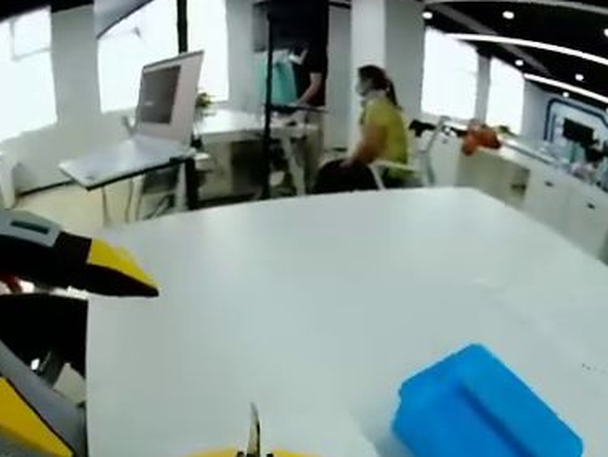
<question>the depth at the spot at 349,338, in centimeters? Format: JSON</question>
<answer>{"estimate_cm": 38.3}</answer>
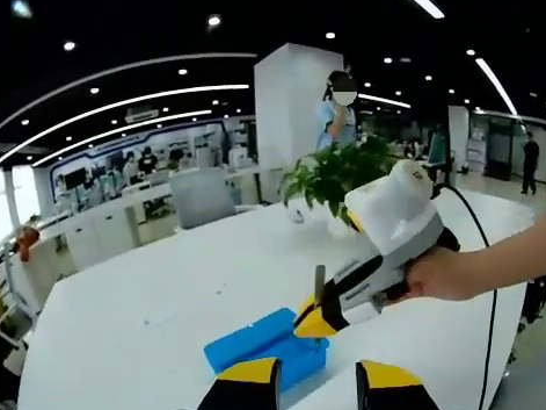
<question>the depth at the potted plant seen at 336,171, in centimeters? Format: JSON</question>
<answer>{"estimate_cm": 70.8}</answer>
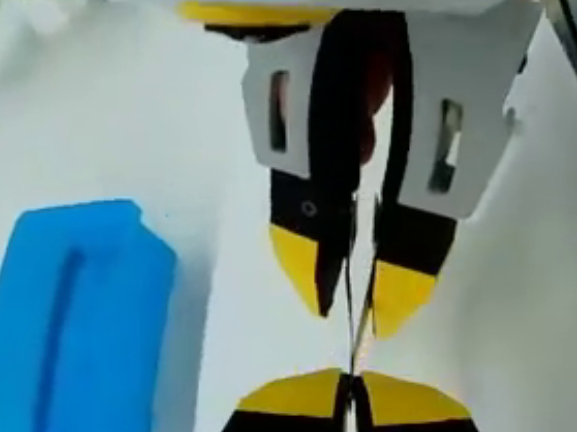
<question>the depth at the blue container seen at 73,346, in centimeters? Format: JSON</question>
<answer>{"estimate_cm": 26.6}</answer>
